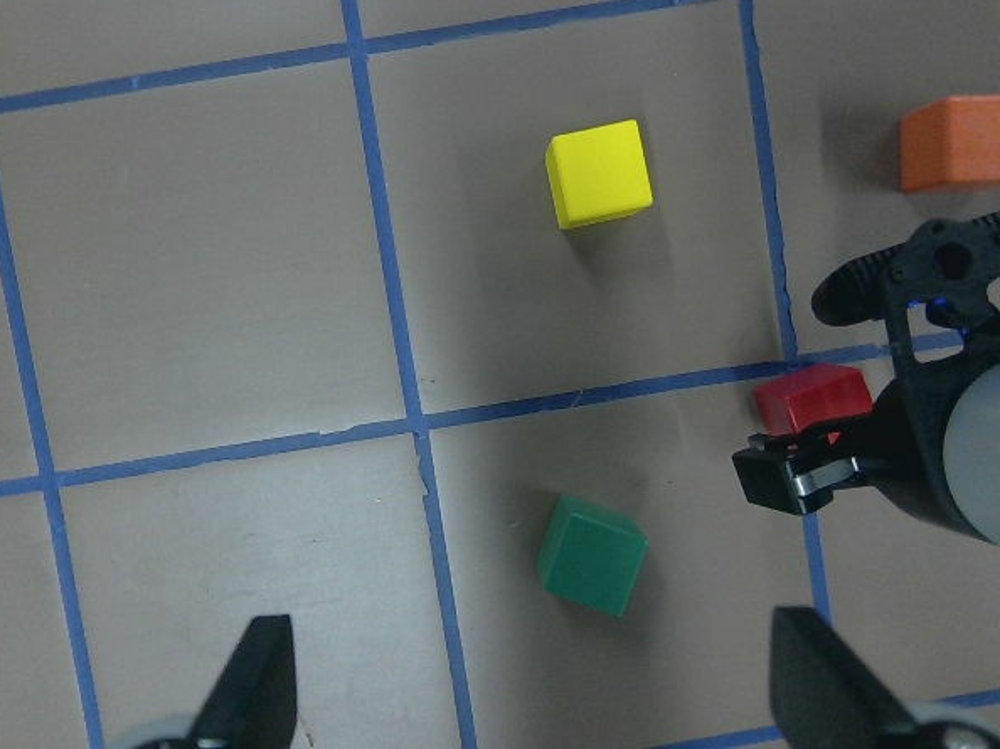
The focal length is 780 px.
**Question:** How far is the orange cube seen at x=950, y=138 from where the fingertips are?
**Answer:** About 425mm.

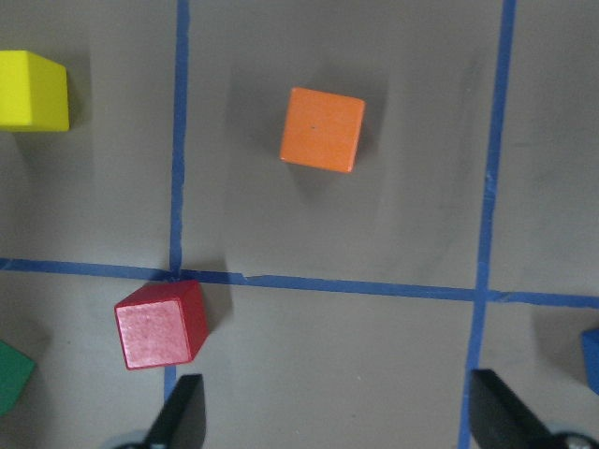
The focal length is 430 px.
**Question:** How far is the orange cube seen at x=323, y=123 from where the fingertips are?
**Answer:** About 177mm.

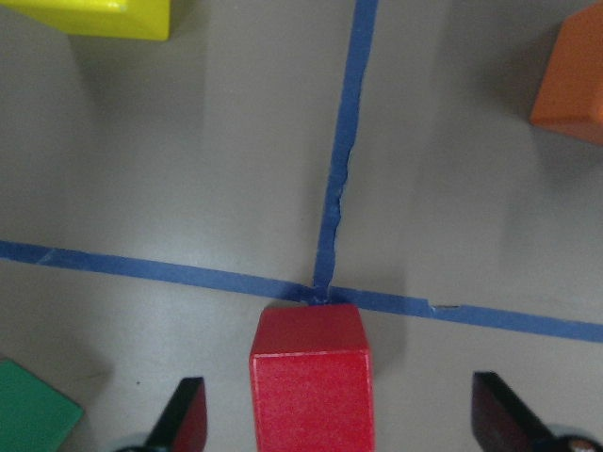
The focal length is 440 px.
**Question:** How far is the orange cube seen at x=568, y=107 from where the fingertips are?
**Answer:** About 142mm.

